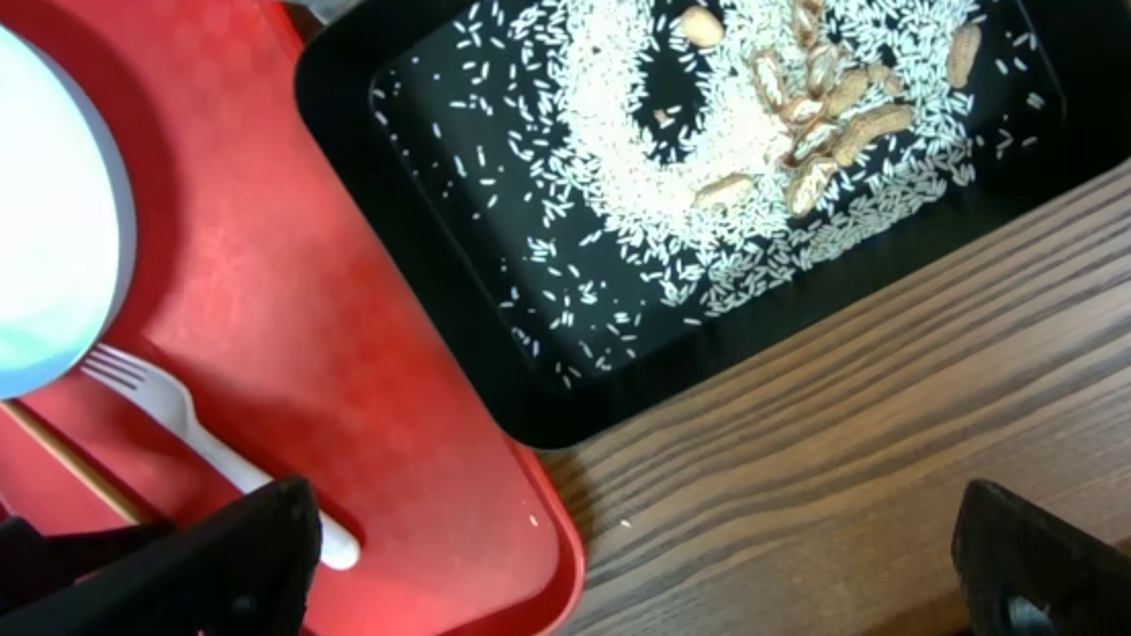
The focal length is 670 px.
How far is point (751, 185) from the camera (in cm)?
27.6
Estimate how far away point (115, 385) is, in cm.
32.3
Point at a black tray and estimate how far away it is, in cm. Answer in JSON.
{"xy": [1103, 80], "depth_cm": 23.9}
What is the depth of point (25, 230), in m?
0.313
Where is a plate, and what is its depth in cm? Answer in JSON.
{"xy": [62, 230], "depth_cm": 31.1}
